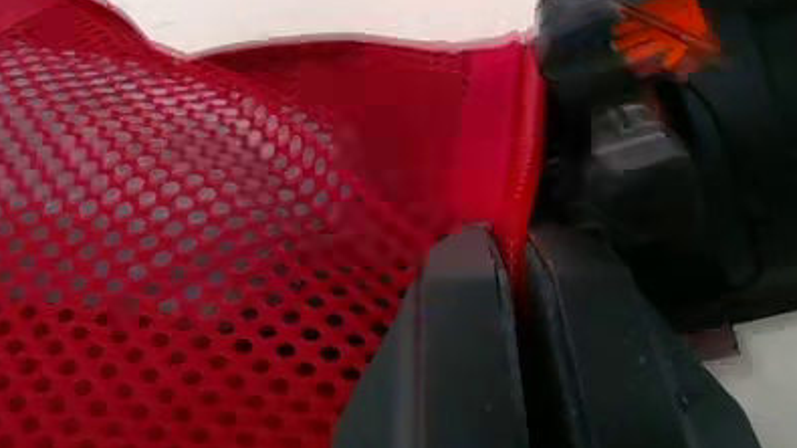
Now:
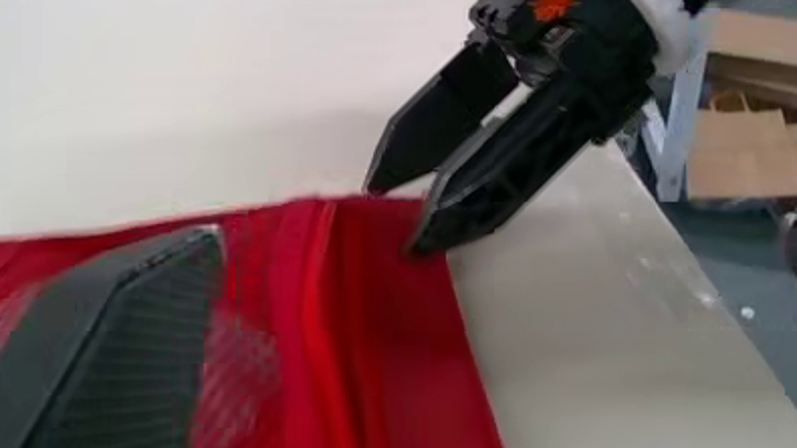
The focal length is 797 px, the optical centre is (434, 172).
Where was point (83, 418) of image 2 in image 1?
on the gripper
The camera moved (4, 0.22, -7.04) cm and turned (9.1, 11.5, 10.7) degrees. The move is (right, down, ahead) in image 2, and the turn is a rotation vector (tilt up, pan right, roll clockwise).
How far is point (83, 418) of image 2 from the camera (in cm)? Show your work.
Same point in image 1: it moves with the camera, so can't triangulate
Depth by eye ≈ 6.4 cm
